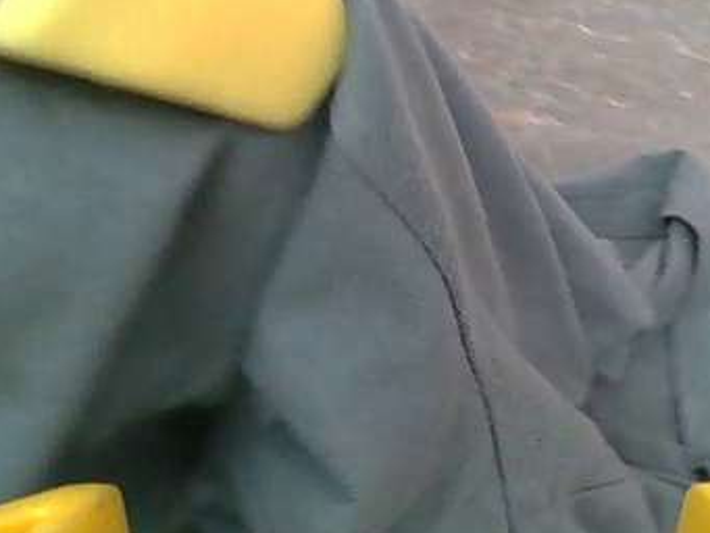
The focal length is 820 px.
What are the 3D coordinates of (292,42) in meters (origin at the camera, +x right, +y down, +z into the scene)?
(-0.007, -0.025, 0.089)

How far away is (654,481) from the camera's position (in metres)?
0.283

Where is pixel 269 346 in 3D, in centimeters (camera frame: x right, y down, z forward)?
(-1.1, 1.0, 10.9)

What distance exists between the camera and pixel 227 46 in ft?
0.274

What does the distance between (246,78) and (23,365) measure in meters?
0.040

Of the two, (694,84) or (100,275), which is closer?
(100,275)

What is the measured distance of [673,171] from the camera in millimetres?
379

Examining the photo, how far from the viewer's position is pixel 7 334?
90 mm

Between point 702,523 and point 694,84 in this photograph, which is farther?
point 694,84

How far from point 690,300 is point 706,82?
16.3 cm

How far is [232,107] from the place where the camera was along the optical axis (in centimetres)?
8.9

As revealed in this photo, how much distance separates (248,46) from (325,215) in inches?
1.00

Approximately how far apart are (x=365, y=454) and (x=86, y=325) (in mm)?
41

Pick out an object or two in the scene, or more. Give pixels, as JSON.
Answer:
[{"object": "t-shirt", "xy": [434, 350]}]

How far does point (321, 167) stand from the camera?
0.101 m

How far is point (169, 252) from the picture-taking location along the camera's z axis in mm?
93

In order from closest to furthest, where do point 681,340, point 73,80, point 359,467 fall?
point 73,80 → point 359,467 → point 681,340

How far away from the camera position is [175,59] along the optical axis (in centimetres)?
8.0
